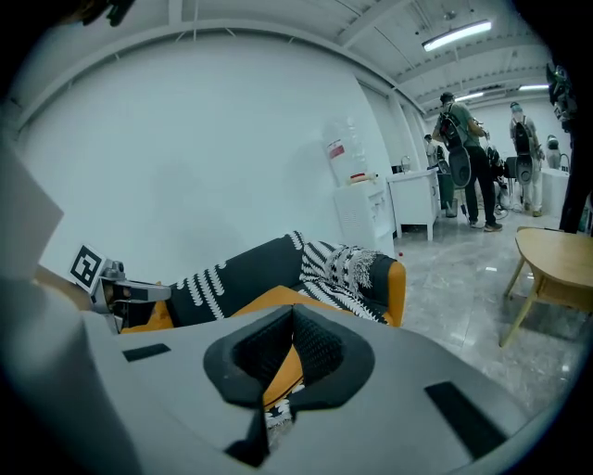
The z-distance from the camera to the spot at pixel 259,110 is 795 millimeters.
The spot at pixel 236,136 lies at roughly 750 millimeters from the camera.
Between the spot at pixel 408,133 and the spot at pixel 327,223, the one that comes first in depth is the spot at pixel 327,223.
Of the pair the spot at pixel 397,242 and the spot at pixel 226,180, the one farther out is the spot at pixel 397,242.
From the viewpoint of this photo, the spot at pixel 314,273 is 843 millimeters away.
